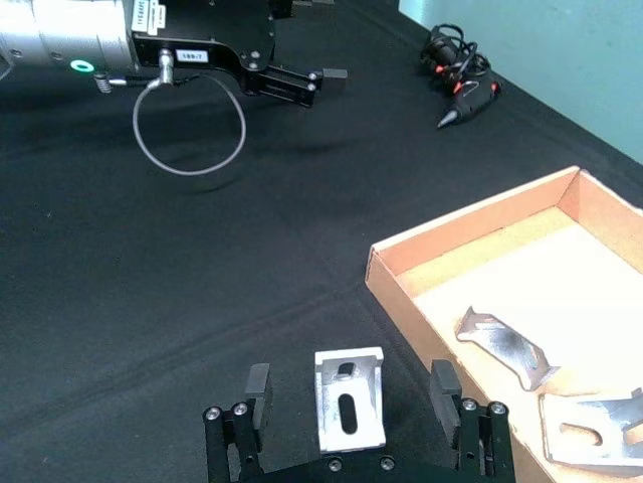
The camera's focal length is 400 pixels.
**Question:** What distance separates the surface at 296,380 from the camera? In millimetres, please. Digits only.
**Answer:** 235

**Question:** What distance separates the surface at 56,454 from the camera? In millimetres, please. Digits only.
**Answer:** 204

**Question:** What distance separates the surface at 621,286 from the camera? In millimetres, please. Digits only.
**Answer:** 291

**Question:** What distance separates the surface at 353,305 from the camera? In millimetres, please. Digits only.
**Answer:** 270

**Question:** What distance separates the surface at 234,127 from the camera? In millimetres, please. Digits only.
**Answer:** 400

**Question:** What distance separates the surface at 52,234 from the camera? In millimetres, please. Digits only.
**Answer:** 298

